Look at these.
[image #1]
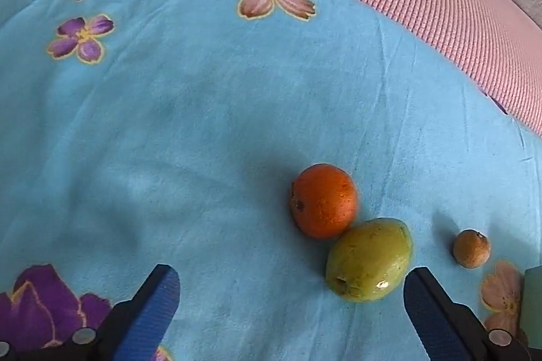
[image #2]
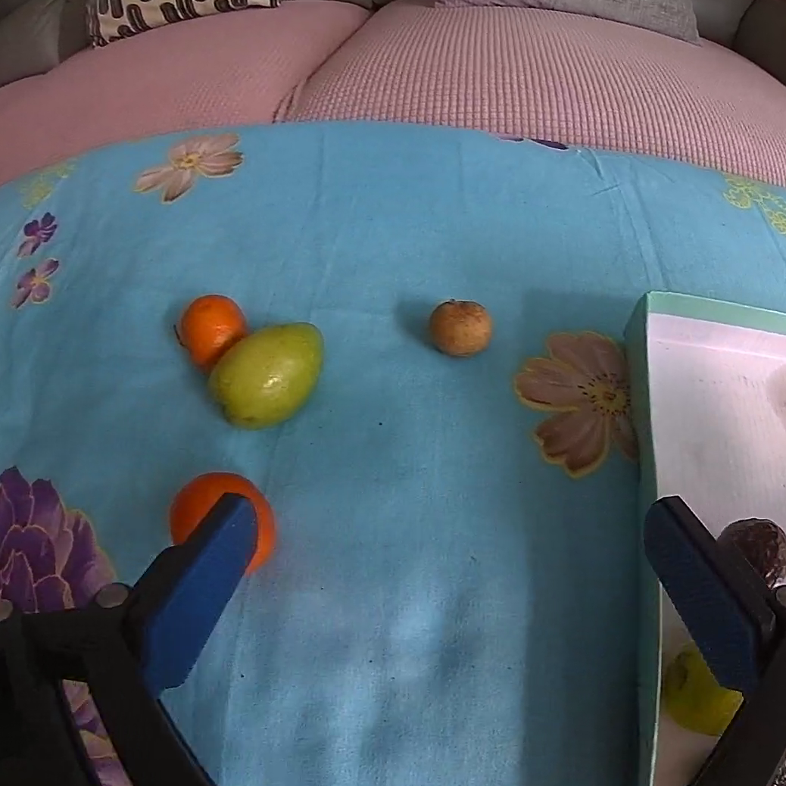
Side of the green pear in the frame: left.
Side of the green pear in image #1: right.
